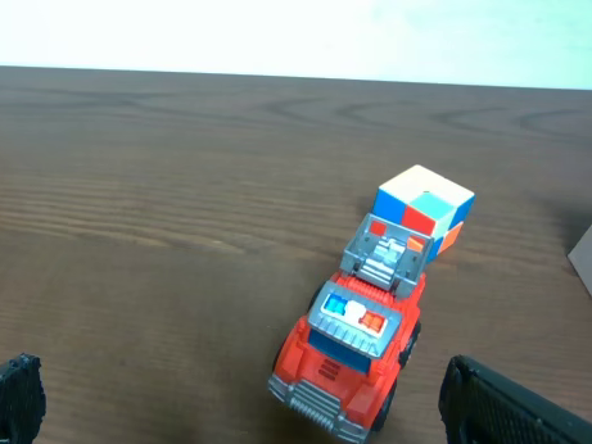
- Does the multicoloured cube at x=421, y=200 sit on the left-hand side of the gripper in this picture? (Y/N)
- N
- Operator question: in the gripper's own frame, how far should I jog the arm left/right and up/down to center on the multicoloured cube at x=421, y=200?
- right 13.2cm and down 3.7cm
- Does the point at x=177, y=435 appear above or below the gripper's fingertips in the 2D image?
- below
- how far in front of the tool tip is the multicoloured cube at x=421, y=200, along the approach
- approximately 20.3cm
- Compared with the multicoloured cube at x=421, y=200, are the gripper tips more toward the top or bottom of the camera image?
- bottom
